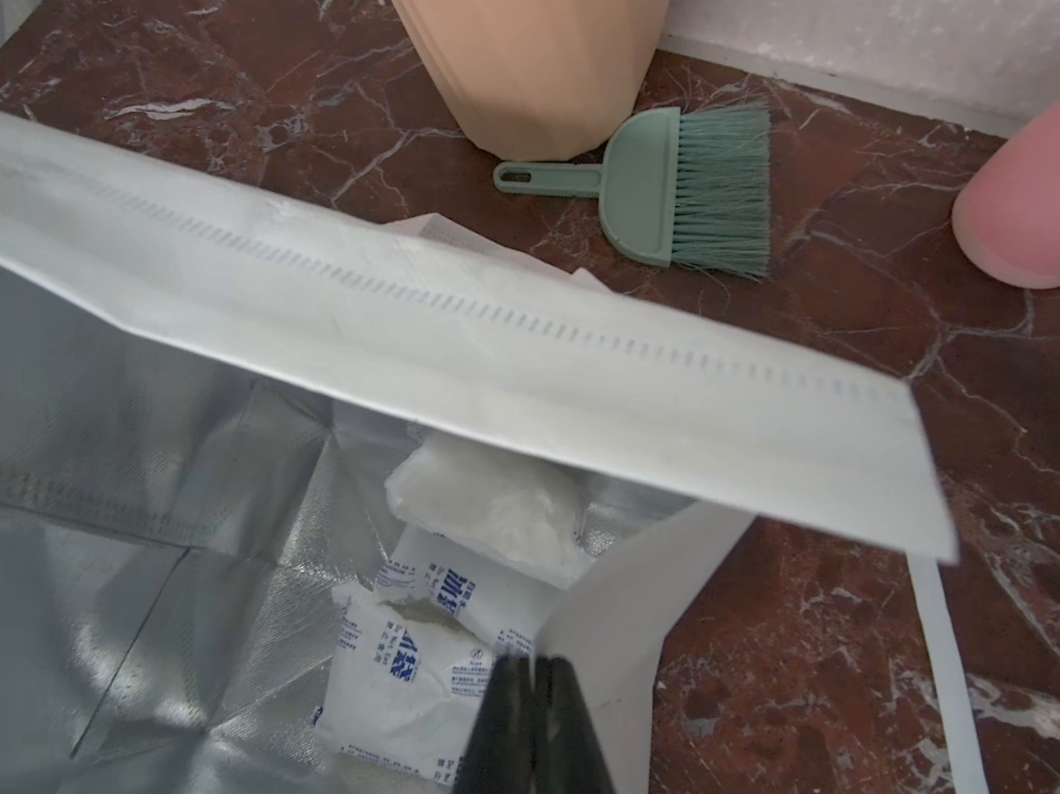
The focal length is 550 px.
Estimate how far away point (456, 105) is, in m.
0.380
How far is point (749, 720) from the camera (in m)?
0.291
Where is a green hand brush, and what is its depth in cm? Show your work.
Position in the image: (681, 180)
Edge pixels: (507, 191), (768, 191)
Span in the image = 768 - 507 = 261 px
Actual span ≈ 18.3 cm
Distance from the camera = focal length × actual span / span in the image = 550 × 18.3 / 261 = 38.6 cm
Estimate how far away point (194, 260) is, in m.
0.107
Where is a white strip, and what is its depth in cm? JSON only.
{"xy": [970, 787], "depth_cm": 27.1}
